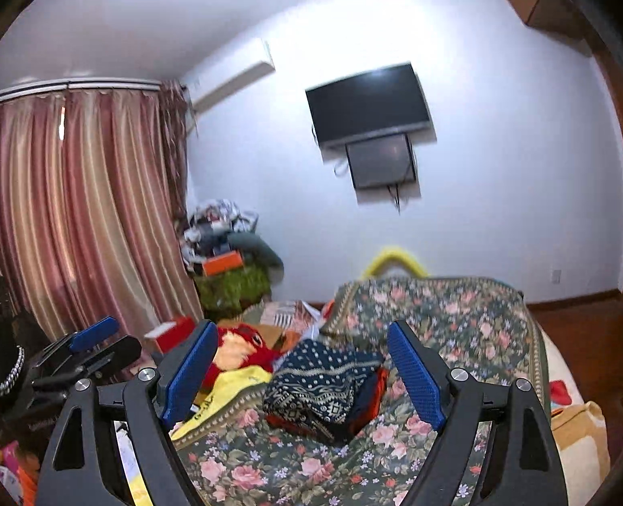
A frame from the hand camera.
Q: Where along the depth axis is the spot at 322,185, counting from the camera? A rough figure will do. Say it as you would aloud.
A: One hundred sixty-eight centimetres.
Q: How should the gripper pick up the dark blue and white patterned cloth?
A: It should gently pinch a good fold of the fabric and lift slowly so that it doesn't drag the other clothes along.
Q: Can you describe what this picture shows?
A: It shows a lived-in bedroom with clothes and fabrics heaped on a floral-covered bed, striped curtains on the left, a TV on a pale wall, and black and blue gripper fingers in the foreground.
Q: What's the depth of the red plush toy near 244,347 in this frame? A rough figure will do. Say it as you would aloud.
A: Seventy-seven centimetres.
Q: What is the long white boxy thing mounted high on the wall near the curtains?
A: It looks like the indoor unit of a split air conditioner.
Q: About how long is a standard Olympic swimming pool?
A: An Olympic swimming pool is 50 metres long.
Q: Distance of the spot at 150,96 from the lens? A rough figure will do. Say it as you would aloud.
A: One hundred sixty centimetres.
